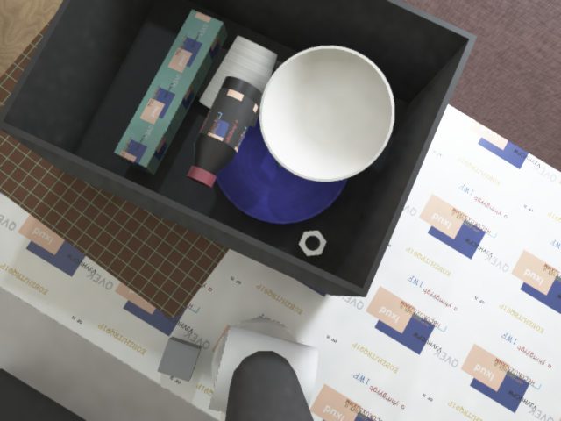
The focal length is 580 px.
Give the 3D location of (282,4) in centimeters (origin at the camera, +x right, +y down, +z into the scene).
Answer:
(0.3, -25.4, 72.0)

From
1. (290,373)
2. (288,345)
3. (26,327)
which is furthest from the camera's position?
(26,327)

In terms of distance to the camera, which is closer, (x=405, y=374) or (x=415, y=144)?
(x=415, y=144)

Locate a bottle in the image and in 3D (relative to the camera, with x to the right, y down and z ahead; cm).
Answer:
[223,129], at (-6.2, -8.8, 63.5)

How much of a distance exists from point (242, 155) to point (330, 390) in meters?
0.335

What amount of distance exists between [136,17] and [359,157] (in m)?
0.366

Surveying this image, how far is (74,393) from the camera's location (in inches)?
52.23

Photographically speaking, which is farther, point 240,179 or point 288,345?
point 240,179

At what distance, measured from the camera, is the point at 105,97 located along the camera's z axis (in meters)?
0.799

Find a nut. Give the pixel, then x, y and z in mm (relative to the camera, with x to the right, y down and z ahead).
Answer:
(320, 243), at (53, 44, 776)

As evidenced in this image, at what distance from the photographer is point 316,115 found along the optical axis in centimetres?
68.4

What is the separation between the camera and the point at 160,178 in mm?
789

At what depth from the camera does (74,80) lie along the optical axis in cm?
68.4

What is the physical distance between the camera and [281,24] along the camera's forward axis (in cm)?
76.9

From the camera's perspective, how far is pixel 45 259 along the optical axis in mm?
767

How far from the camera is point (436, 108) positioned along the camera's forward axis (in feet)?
2.025

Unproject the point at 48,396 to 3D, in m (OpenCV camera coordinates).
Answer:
(-0.526, 0.422, 1.321)

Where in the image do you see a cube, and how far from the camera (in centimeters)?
[179,359], 72.2 centimeters

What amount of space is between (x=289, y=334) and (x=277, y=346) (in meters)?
0.107

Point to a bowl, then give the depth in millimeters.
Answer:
(327, 113), 682 millimeters

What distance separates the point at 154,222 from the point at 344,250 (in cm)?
25.9
